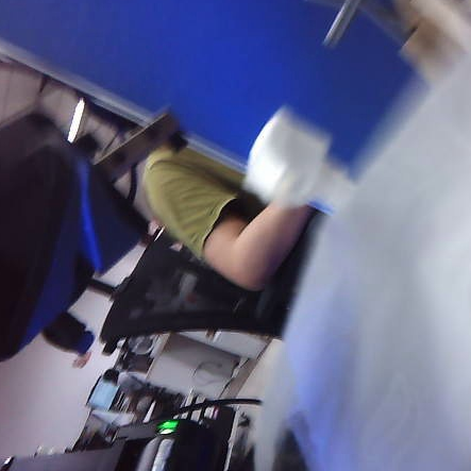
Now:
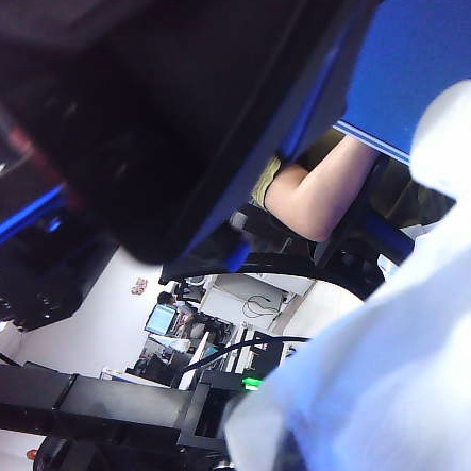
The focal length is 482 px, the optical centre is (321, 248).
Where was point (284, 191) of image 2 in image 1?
[223, 242]
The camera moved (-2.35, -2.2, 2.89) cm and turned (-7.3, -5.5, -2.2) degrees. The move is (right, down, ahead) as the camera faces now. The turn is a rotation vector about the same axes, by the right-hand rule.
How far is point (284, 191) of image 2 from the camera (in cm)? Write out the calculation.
Match in image 1: (223, 242)
Lens distortion: small
Corrected for the turn = (223, 242) rotated by (7.3, 5.5, 2.2) degrees = (271, 178)
Parallax in x = 271 - 284 = -13 px
Pixels from centre = 271 - 321 = -50 px
Depth = (focal length * move right - pixels from centre * move ahead) / parallax = (482 * (-2.35) - (-50) * 2.89) / (-13) = (-1132.7 - (-144.5)) / (-13) = -988.2 / (-13) = 76.0 cm
